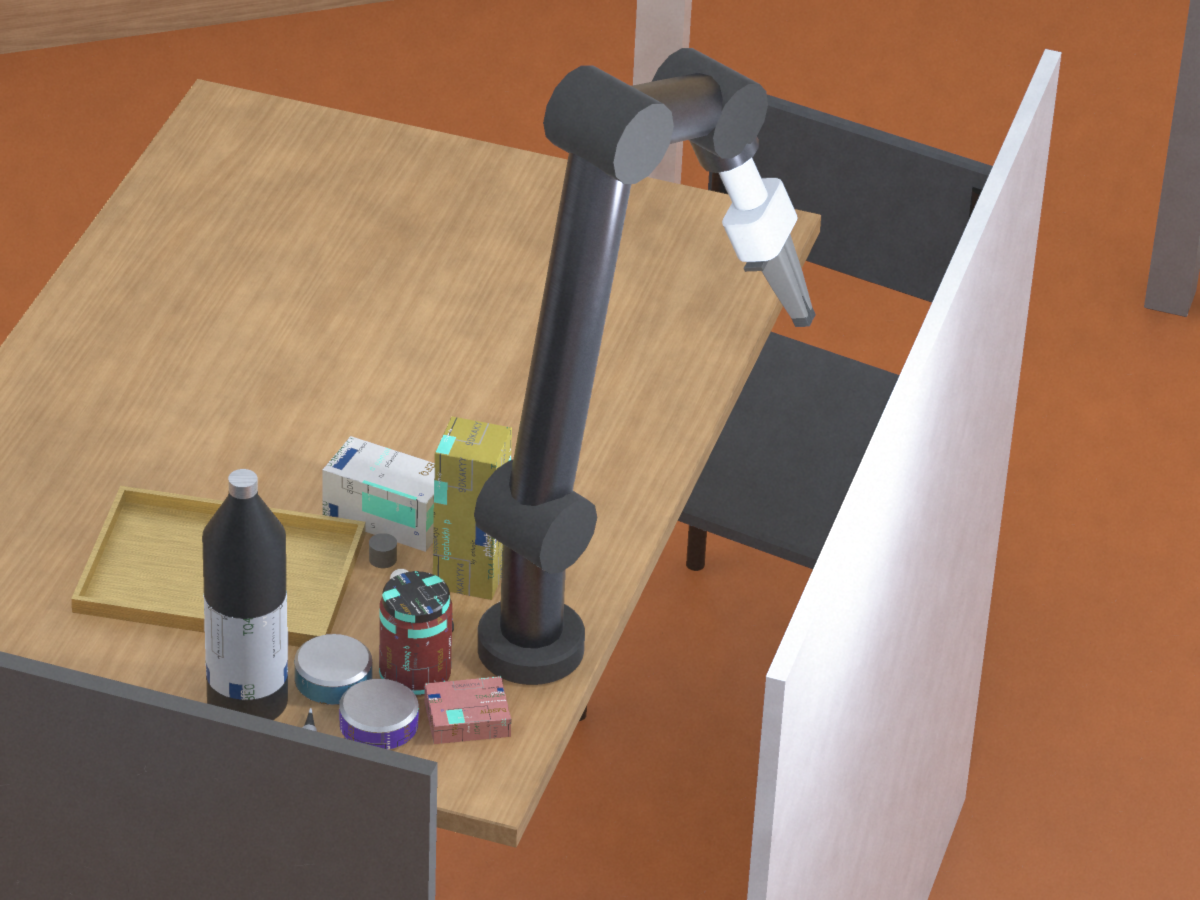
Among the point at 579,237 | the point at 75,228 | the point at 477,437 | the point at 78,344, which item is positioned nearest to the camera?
the point at 579,237

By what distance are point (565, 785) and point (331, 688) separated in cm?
133.8

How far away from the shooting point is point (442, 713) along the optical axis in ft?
14.57

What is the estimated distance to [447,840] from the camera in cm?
566.9

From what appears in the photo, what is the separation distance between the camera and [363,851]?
13.072ft

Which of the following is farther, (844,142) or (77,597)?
(844,142)

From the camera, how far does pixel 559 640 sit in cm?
452.9

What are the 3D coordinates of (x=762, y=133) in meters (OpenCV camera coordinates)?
(0.222, -0.432, 5.626)

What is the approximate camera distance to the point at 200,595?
15.137 ft

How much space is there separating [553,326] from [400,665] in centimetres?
43.8

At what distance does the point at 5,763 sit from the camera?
4071 millimetres

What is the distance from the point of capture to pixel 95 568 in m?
4.64

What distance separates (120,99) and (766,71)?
1119 mm

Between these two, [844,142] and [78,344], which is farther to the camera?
[844,142]

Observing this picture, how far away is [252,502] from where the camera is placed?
429.8 cm

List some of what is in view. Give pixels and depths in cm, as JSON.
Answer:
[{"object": "can", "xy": [379, 713], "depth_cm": 442.6}, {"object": "cylinder", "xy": [382, 550], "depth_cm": 465.2}]

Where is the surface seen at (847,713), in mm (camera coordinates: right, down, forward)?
(272, 289, 4531)

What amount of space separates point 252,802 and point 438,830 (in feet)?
5.59
